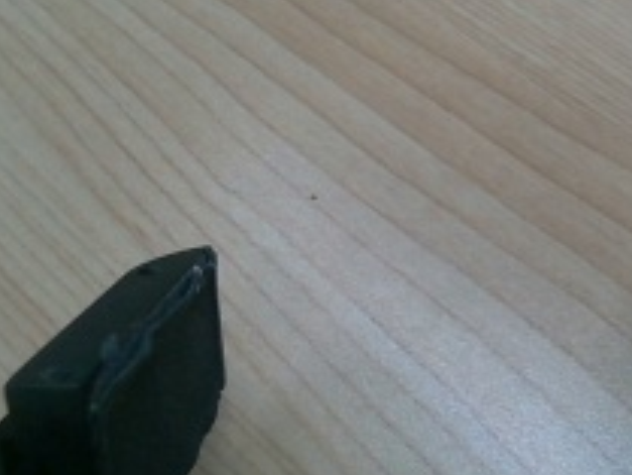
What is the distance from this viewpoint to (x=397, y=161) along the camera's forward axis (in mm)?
135

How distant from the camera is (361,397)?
11.0 cm

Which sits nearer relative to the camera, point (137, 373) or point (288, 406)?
point (137, 373)

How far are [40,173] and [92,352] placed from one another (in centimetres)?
9.5

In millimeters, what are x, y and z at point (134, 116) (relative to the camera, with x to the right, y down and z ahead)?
(-40, -27, 156)

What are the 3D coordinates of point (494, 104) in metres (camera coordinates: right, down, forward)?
(0.039, -0.029, 0.138)

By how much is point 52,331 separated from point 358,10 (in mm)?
100

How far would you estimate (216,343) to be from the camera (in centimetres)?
9.1

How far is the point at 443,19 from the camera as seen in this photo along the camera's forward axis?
0.511 feet

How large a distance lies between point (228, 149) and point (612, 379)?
3.55 inches

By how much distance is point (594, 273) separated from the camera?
0.370 ft

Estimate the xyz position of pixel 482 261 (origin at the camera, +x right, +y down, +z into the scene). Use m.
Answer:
(0.031, 0.005, 0.119)

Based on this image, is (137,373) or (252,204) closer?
(137,373)

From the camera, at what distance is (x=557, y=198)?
12.3 centimetres

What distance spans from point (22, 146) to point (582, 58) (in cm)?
12.6

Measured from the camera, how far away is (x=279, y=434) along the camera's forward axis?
109mm

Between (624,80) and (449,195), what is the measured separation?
49mm

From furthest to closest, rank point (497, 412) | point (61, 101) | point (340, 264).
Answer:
1. point (61, 101)
2. point (340, 264)
3. point (497, 412)

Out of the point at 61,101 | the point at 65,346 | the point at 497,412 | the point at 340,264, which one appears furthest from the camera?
the point at 61,101

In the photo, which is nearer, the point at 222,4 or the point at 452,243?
the point at 452,243

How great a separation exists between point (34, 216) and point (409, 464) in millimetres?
93

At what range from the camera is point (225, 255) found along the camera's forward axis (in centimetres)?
13.1

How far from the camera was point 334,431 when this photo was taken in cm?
10.8
